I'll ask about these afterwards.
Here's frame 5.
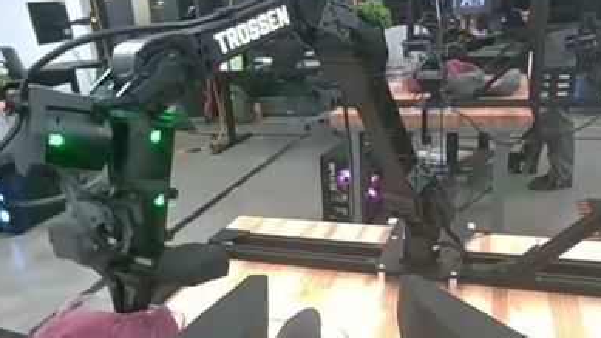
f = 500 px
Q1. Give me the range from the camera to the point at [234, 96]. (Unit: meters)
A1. 5.72 m

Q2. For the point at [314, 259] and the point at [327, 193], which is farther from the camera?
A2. the point at [327, 193]

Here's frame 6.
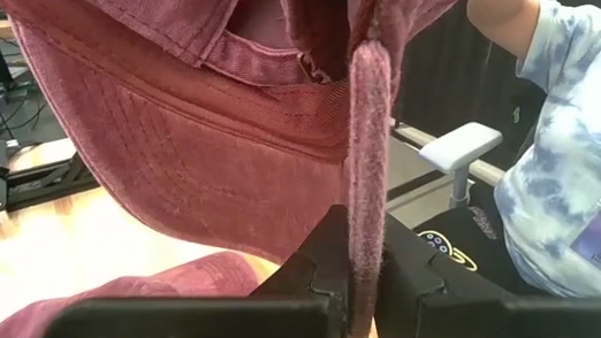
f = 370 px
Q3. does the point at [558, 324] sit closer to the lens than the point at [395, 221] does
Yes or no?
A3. yes

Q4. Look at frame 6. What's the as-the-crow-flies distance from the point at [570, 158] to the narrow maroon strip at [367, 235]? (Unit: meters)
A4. 0.59 m

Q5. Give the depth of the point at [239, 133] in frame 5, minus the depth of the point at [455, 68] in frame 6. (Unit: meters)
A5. 3.58 m

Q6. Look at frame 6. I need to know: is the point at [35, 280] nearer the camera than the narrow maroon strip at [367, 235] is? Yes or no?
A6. no

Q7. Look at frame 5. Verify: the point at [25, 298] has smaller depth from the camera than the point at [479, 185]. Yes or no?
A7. yes

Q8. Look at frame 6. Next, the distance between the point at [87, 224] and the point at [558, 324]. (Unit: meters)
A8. 0.56 m

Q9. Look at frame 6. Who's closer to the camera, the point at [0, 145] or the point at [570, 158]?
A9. the point at [570, 158]

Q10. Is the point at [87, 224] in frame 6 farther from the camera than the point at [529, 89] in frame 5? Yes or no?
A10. no

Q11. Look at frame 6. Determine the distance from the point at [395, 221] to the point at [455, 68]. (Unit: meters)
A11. 2.25 m

